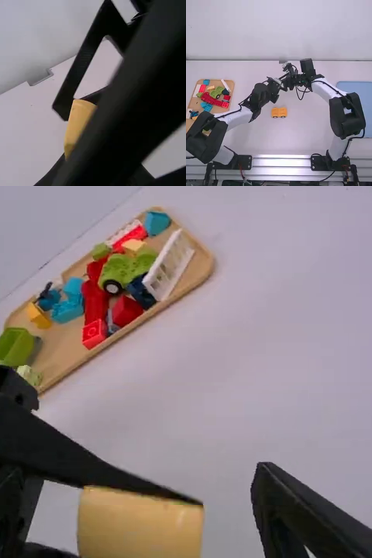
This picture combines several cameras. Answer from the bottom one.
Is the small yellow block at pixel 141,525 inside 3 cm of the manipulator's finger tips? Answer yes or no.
Yes.

